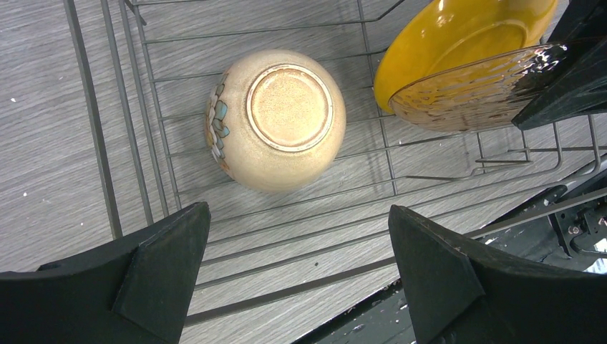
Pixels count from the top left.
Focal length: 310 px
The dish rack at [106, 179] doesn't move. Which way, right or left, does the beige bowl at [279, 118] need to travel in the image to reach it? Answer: left
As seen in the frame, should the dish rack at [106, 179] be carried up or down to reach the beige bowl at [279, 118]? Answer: up
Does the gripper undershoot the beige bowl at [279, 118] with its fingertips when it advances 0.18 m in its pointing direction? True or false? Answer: false
